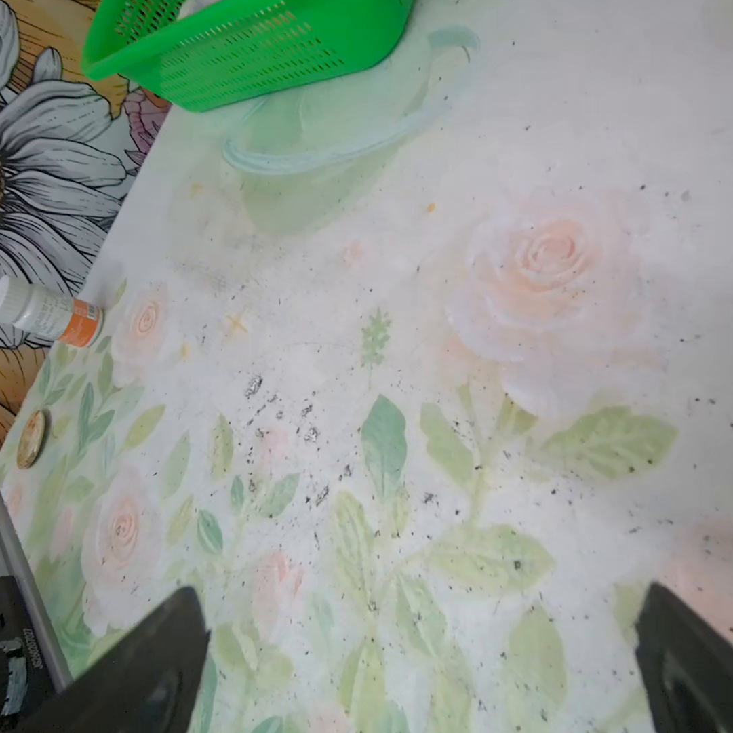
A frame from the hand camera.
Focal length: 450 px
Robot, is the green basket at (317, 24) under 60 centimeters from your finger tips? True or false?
true
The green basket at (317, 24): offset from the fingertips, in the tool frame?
left by 6.6 centimeters; up by 13.5 centimeters; forward by 31.1 centimeters
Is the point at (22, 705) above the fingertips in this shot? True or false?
false
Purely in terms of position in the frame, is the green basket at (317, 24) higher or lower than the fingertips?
higher
